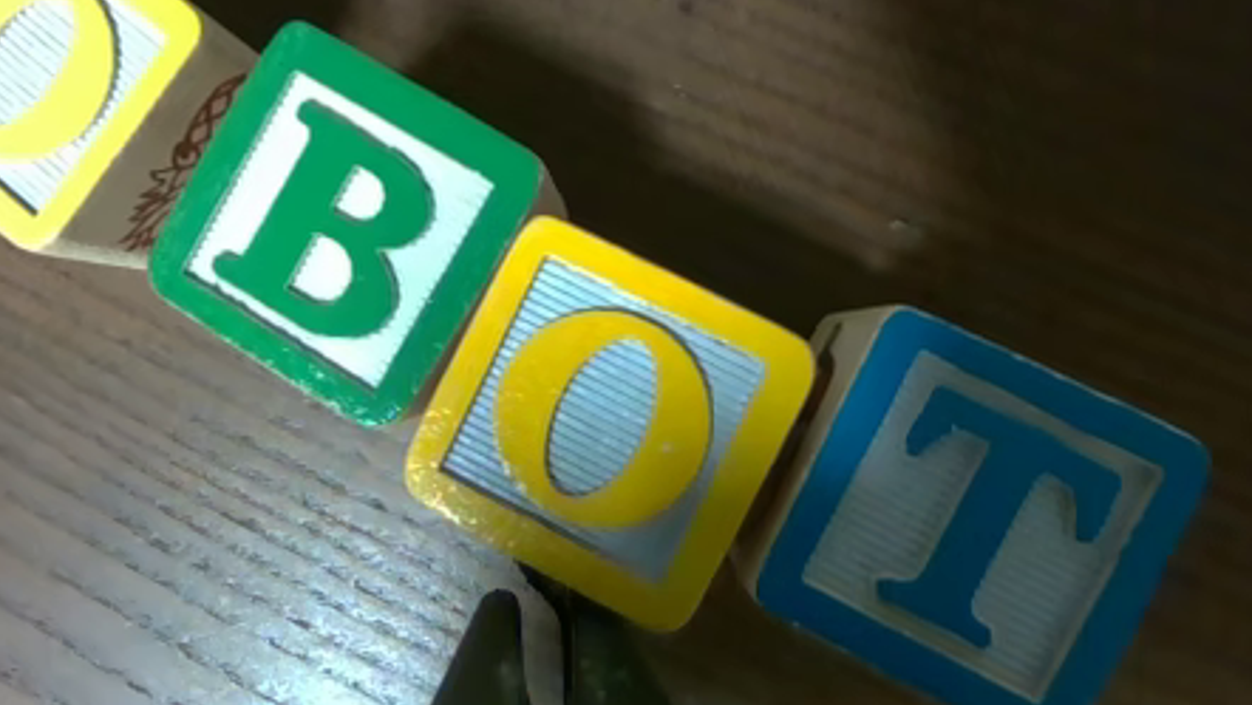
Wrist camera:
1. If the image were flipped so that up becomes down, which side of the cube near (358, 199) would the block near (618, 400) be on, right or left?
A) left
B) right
B
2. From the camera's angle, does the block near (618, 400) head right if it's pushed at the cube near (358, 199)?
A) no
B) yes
A
